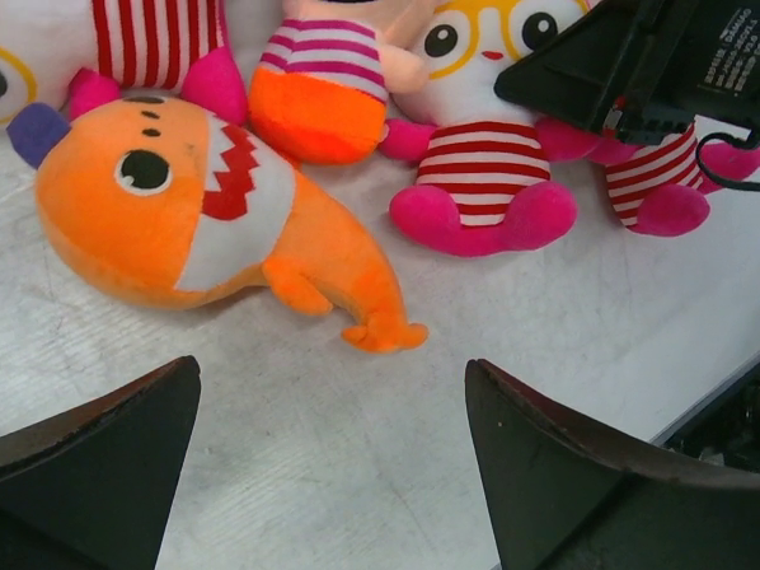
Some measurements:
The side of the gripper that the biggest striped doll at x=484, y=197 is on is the right.
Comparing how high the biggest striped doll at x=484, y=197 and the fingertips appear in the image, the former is higher.
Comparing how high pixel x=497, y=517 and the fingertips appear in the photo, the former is lower.
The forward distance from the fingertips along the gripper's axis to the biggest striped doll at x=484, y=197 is 6.7 inches.
